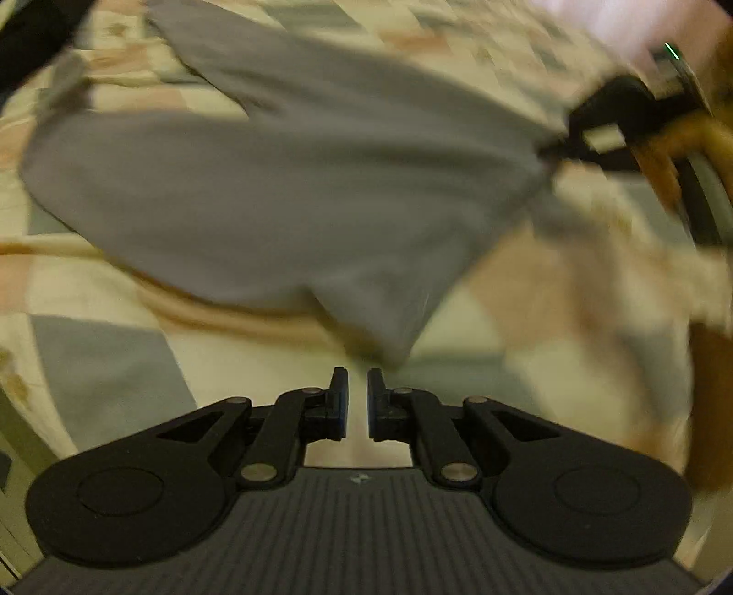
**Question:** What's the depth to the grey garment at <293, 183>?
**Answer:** 28.1 cm

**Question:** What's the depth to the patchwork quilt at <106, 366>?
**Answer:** 19.4 cm

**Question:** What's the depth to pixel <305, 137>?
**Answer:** 30.2 cm

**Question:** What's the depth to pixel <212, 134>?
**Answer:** 28.9 cm

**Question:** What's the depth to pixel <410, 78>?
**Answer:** 40.0 cm

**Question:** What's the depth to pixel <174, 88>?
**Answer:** 33.7 cm

